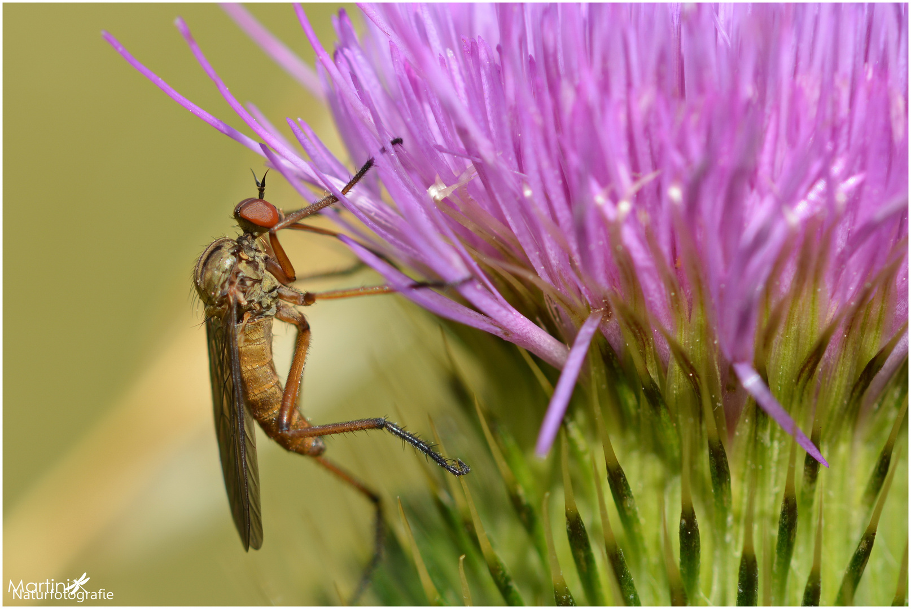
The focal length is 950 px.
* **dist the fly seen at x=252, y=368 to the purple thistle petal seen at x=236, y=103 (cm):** 1
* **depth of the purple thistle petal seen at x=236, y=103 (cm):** 3
